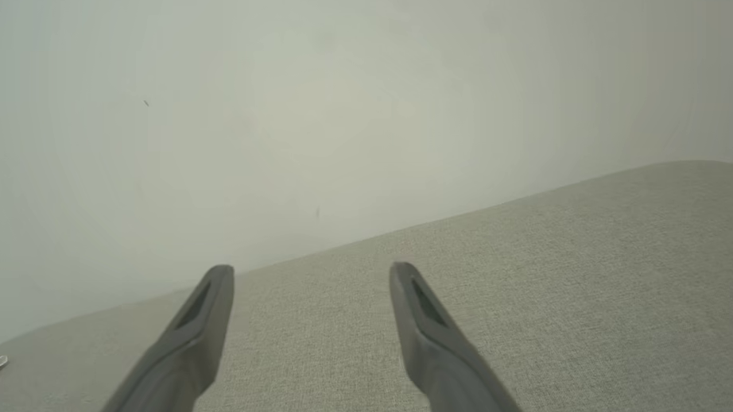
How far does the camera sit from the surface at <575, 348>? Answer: Approximately 9.3 inches.
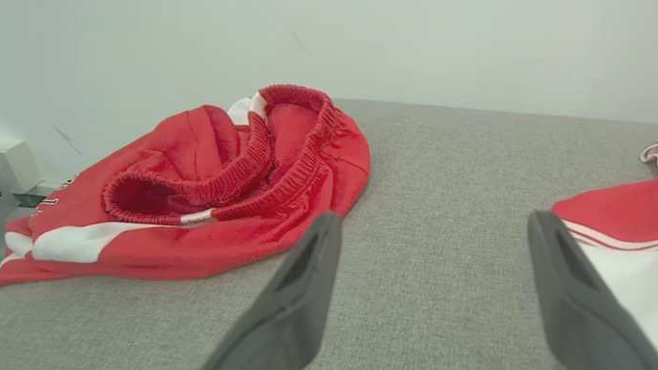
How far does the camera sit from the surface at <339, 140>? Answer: Approximately 14.0 inches.
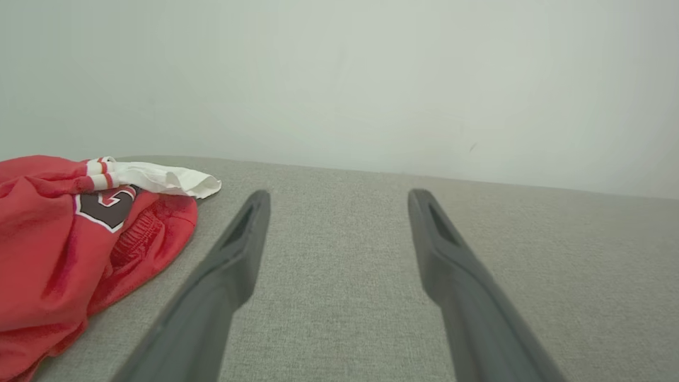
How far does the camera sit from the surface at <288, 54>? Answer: Approximately 22.5 inches.
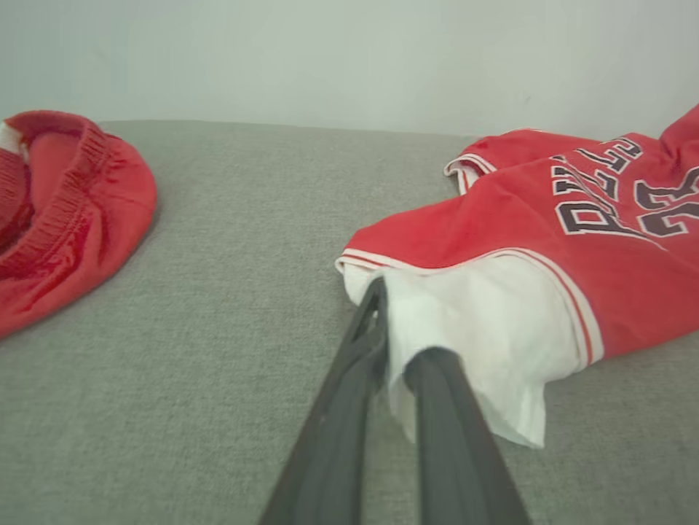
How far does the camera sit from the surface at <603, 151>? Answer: Approximately 10.7 inches.
